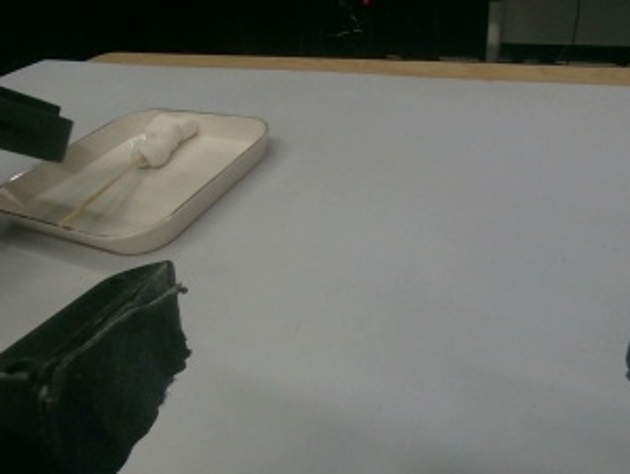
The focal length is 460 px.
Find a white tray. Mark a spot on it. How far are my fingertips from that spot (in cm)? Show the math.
Where the fingertips would meet: at (392, 280), depth ≈ 11.2 cm
White tray: at (159, 197), depth ≈ 30.7 cm
Ahead = object depth - fingertip depth = 30.7 - 11.2 = 19.5 cm
Right of the fingertips ≈ -14.1 cm
Down from the fingertips ≈ -4.4 cm
Distance = √(ahead² + right² + down²) = √(19.5² + (-14.1)² + (-4.4)²) = 24.5 cm
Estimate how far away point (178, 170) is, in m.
0.334
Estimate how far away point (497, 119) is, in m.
0.341
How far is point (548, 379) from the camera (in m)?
0.175
